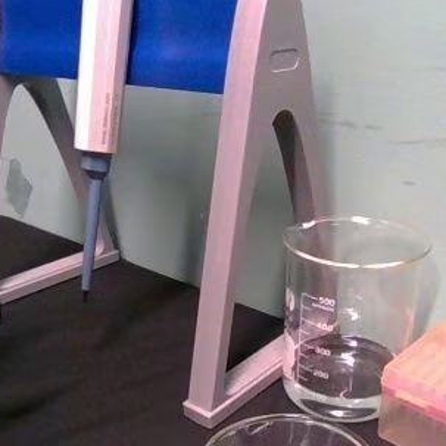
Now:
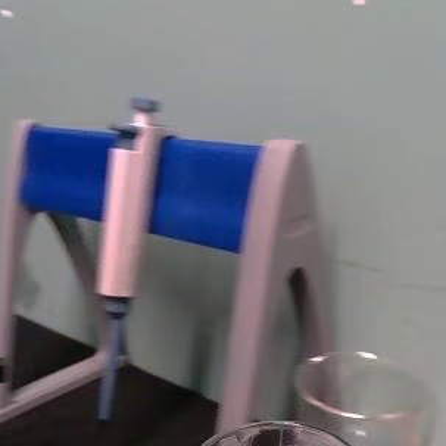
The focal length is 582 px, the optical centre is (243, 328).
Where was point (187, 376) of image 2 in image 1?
[180, 267]
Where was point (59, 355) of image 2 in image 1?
[47, 250]
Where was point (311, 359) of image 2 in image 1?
[303, 225]
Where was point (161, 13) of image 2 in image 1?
out of view
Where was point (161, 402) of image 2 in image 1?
[151, 292]
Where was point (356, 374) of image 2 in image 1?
[351, 240]
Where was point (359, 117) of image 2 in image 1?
out of view
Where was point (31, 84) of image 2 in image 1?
out of view
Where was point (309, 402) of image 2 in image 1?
[297, 256]
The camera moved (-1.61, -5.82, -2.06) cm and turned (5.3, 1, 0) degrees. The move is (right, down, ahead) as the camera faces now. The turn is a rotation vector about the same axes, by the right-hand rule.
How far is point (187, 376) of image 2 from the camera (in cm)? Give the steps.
Match in image 1: (180, 267)
Lens distortion: small
Corrected for the turn = (180, 267) rotated by (-5.3, -1, 0) degrees = (170, 321)
Parallax in y = 321 - 376 = -55 px
Pixels from centre = 321 - 328 = -7 px
Depth = (focal length * move down - pixels from centre * move ahead) / parallax = (582 * (-5.82) - (-7) * (-2.06)) / (-55) = (-3387.24 - 14.42) / (-55) = -3401.66 / (-55) = 61.8 cm
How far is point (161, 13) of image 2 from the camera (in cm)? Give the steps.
Match in image 1: out of view, so can't triangulate
Depth: about 48.7 cm
